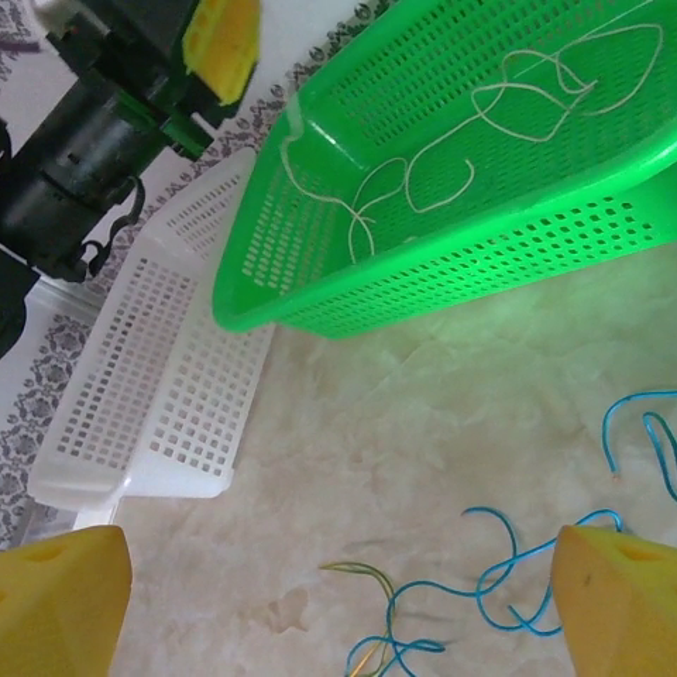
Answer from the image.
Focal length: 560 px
Along the tool axis, the white basket @ x=151, y=415 sits beyond the tool tip by 10.9 in.
Along the tool axis, the green basket @ x=635, y=177 sits beyond the tool tip by 5.6 in.
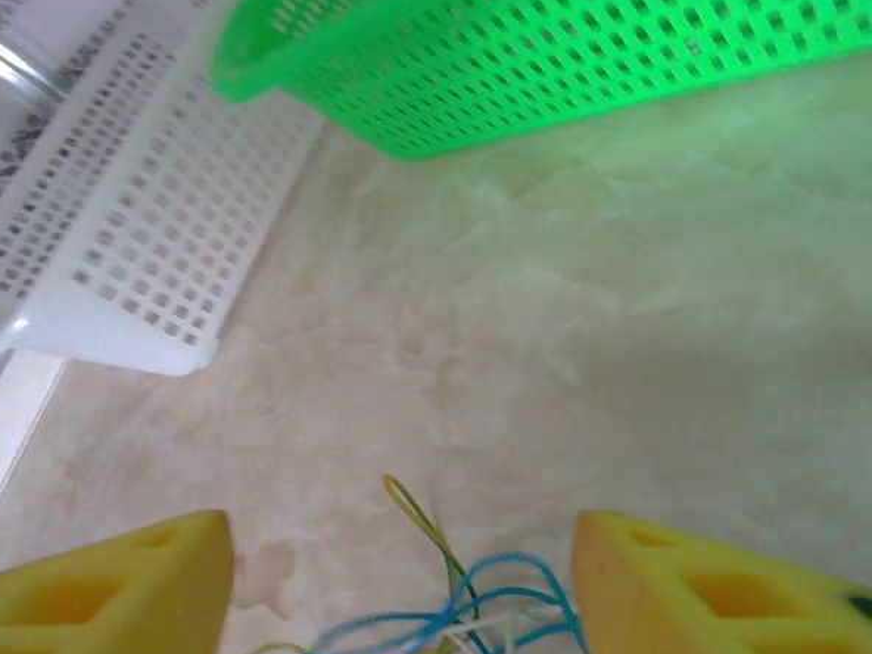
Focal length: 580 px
Along the tool axis, the white basket @ x=117, y=248 sits beyond the tool tip by 7.5 in.
Along the tool axis, the green basket @ x=432, y=58 sits beyond the tool tip by 6.2 in.
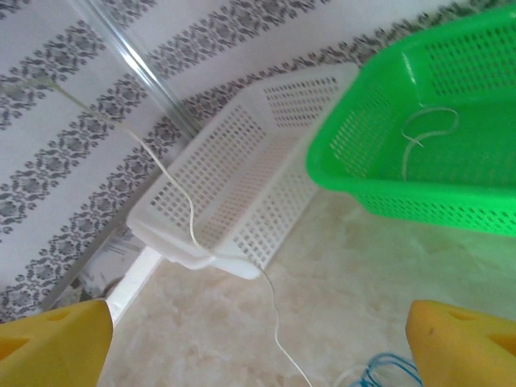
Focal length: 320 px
Along the tool axis, the green basket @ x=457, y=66 sits beyond the tool tip by 13.8 in.
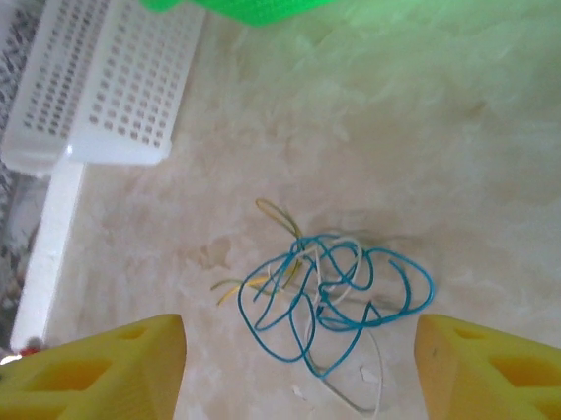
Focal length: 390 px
Along the tool axis, the white basket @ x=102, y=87 sits beyond the tool tip by 10.3 in.
